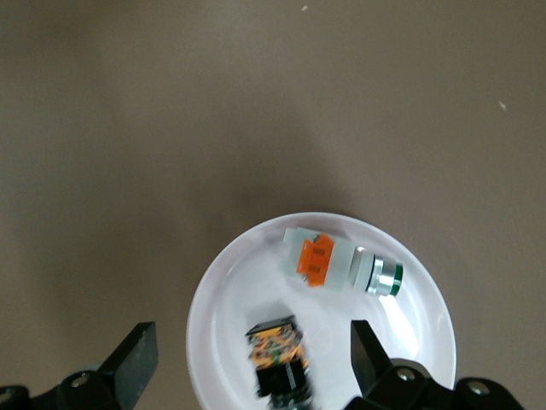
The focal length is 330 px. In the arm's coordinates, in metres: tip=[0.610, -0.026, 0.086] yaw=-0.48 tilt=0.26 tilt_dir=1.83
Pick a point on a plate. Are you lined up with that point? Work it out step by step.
Plate: at (243, 290)
Going straight down, the gripper lands at: (280, 294)
Offset right in the picture ≈ -0.028 m
Offset up in the picture ≈ 0.002 m
Picture right, in the arm's axes = (cos(yaw), sin(yaw)) = (cos(-0.48), sin(-0.48)) = (0.887, -0.462)
Picture up, in the arm's axes = (-sin(yaw), cos(yaw)) = (0.462, 0.887)
Move = offset right * picture right + offset up * picture up = -0.028 * (0.887, -0.462) + 0.002 * (0.462, 0.887) = (-0.024, 0.015) m
New position = tip + move = (0.610, -0.026) + (-0.024, 0.015) = (0.586, -0.011) m
Length of the move = sqrt((-0.024)^2 + 0.015^2) = 0.028 m
Lined up (within 0.02 m)? 0.028 >= 0.02, so no
